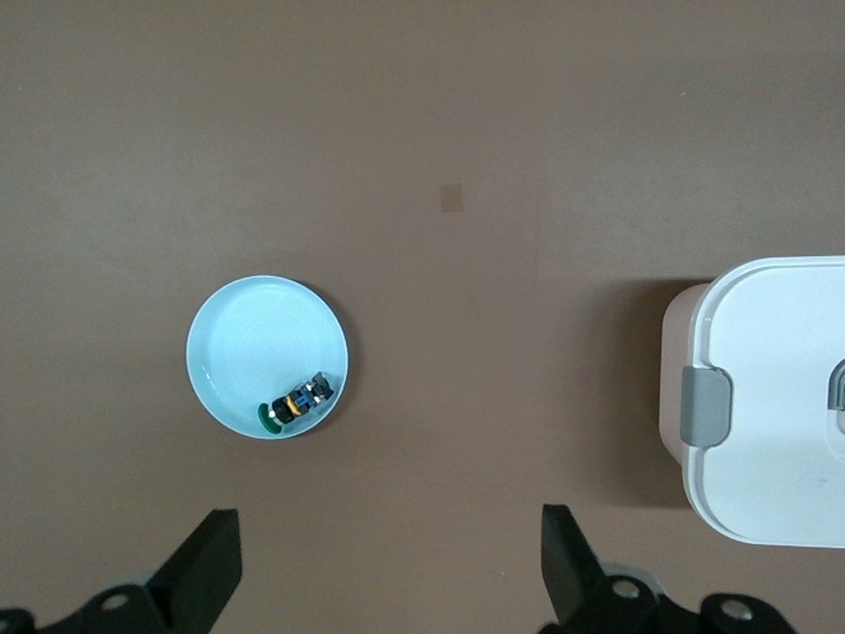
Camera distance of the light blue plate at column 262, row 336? 22.9 inches
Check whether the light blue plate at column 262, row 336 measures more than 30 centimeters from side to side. no
